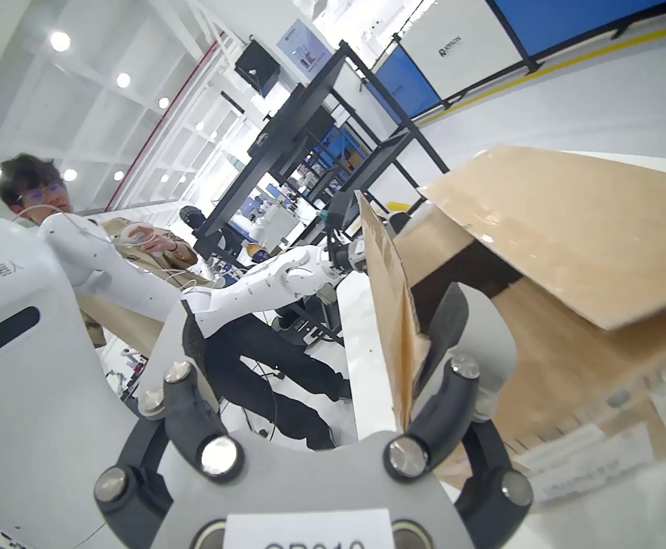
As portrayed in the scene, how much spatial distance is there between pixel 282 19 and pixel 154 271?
435.8 cm

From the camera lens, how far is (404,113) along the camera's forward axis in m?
0.79

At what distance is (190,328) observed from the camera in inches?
3.91

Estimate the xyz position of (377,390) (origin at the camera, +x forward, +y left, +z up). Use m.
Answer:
(0.436, -0.090, -0.193)

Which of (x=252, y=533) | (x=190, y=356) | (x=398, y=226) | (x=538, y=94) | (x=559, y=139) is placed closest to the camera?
(x=252, y=533)

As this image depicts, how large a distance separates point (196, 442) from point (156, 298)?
594 mm

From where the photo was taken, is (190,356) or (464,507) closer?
(464,507)

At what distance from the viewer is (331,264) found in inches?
19.43

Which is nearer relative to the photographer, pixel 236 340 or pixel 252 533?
pixel 252 533

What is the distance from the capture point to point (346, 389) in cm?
129.4

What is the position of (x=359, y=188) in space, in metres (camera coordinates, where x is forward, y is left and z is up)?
(0.854, -0.116, 0.310)

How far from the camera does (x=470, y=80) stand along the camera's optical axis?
248.3 cm

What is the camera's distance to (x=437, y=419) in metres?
0.07

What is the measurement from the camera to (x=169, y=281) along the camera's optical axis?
86.0 cm

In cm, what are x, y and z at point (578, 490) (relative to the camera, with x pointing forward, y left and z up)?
(18.7, -21.4, -17.5)

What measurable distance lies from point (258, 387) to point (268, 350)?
144mm

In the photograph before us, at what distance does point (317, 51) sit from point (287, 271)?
436.9cm

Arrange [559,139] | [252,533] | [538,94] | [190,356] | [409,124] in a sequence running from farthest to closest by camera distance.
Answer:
[538,94] > [559,139] > [409,124] > [190,356] > [252,533]

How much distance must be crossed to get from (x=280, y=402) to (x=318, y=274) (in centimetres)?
70.5

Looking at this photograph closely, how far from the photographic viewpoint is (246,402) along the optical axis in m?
0.92

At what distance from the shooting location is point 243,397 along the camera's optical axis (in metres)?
0.91

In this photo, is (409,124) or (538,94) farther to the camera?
(538,94)

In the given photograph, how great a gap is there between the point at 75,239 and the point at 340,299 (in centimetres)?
60.7
